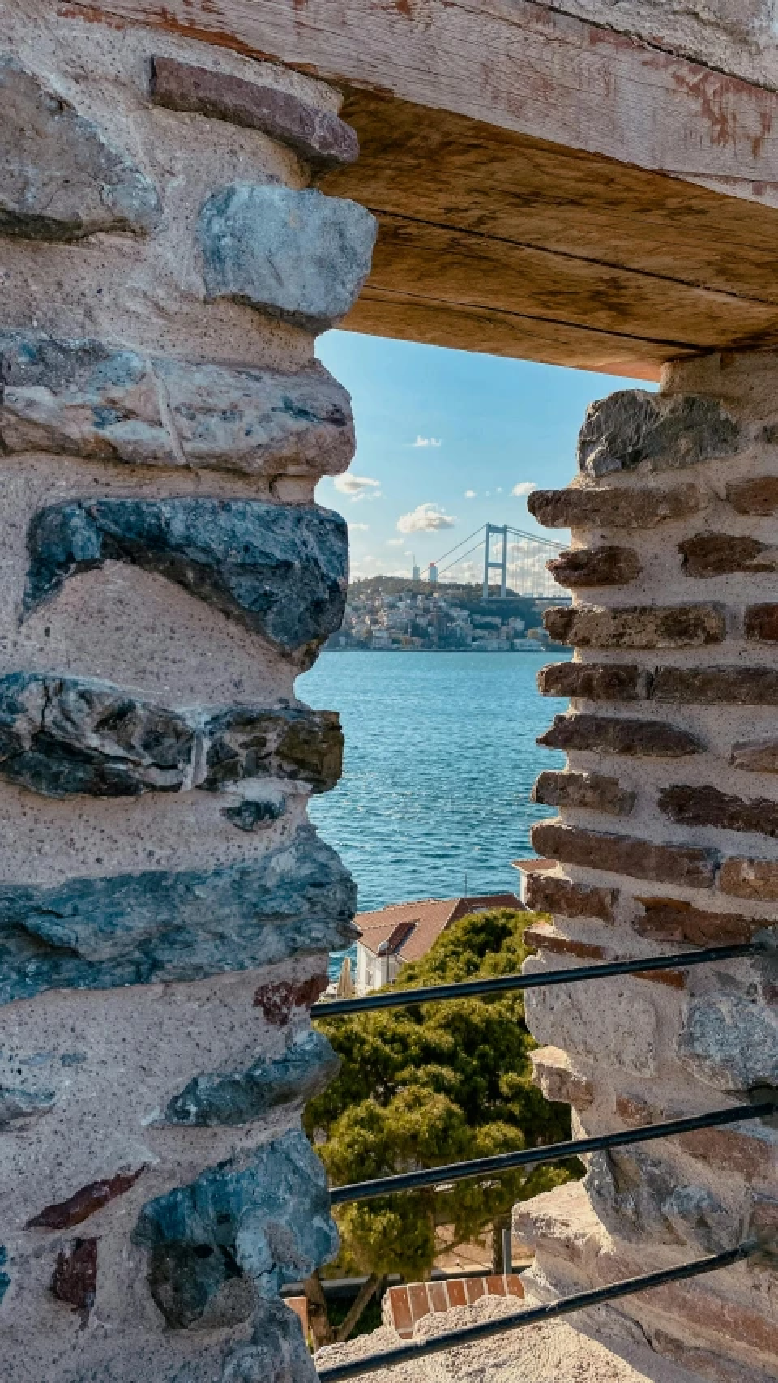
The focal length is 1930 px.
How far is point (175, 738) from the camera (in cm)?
218.1
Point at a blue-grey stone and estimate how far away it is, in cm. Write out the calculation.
Position in the image: (209, 558)
Edge pixels: (31, 529), (346, 581)
Size in pixels = √((346 - 31)² + (581 - 529)²) = 319 px
Physical size ≈ 36.4 cm
Depth = focal length × physical size / size in pixels = 1930 × 36.4 / 319 = 220.2 cm
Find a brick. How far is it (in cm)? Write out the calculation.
Position in the image: (255, 111)
Edge pixels: (153, 72), (359, 149)
Size in pixels = √((359 - 153)² + (149 - 72)²) = 220 px
Physical size ≈ 25.3 cm
Depth = focal length × physical size / size in pixels = 1930 × 25.3 / 220 = 221.9 cm
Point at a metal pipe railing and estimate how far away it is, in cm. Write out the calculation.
Position in the image: (532, 981)
Edge pixels: (312, 1010), (765, 946)
Size in pixels = √((765 - 312)² + (1010 - 946)²) = 457 px
Physical size ≈ 57.9 cm
Depth = focal length × physical size / size in pixels = 1930 × 57.9 / 457 = 244.5 cm
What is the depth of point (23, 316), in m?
2.16
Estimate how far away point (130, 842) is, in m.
2.19
